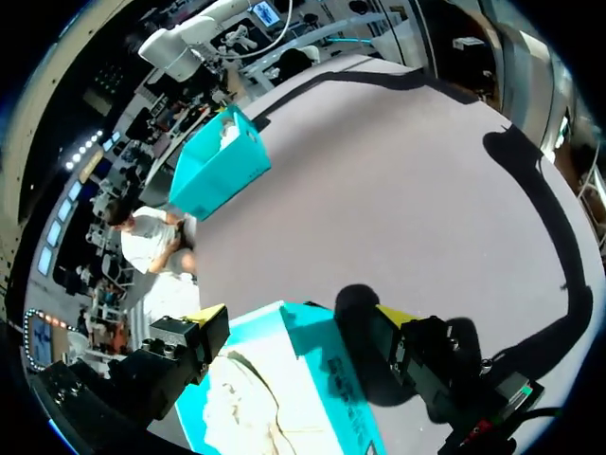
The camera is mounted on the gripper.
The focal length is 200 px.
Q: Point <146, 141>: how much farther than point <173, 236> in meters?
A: 2.679 meters.
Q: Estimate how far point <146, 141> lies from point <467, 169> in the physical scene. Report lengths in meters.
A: 6.465 meters.
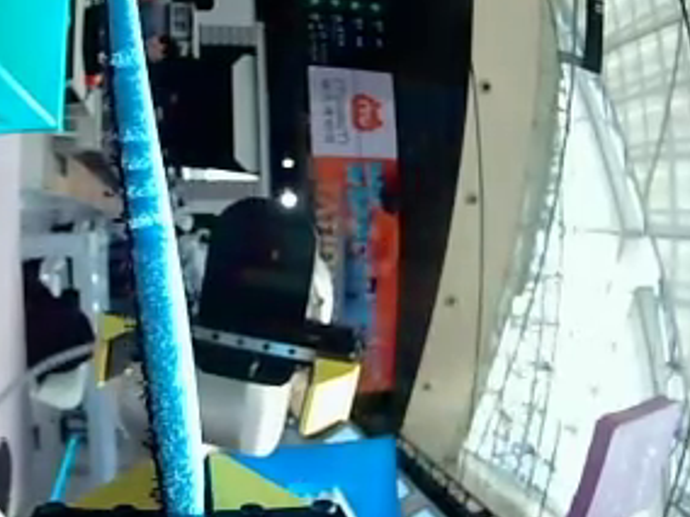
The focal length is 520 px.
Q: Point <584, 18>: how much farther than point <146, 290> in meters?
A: 5.198 meters.
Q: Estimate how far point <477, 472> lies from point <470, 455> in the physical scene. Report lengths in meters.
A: 0.330 meters.
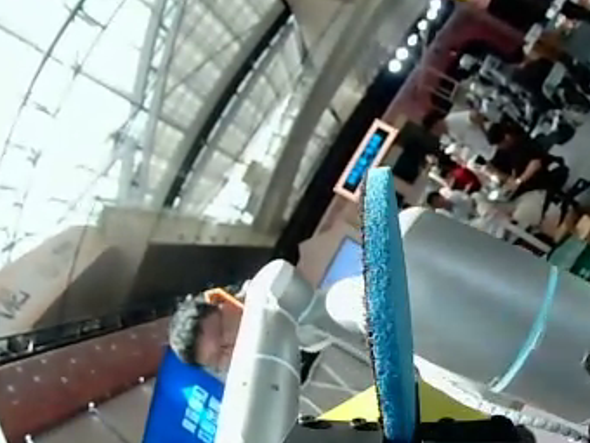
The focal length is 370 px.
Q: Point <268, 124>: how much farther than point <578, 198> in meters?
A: 4.096 meters.
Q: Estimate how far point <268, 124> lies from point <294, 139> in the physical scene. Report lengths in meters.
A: 0.569 meters.
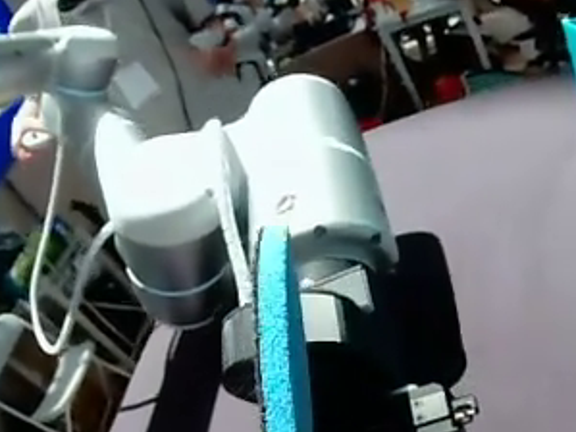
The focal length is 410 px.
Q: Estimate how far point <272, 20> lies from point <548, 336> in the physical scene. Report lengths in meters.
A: 2.758 meters.
